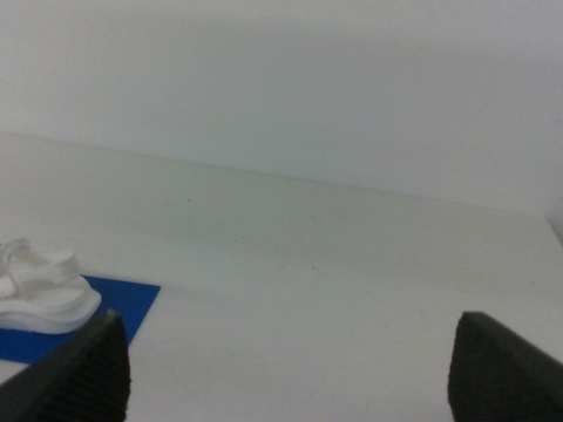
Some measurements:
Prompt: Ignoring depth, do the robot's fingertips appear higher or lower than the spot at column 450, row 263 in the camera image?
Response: Lower

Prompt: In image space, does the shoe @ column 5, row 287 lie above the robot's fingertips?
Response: Yes

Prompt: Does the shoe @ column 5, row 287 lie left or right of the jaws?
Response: Left

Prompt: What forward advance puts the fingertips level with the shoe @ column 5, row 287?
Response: 207 mm

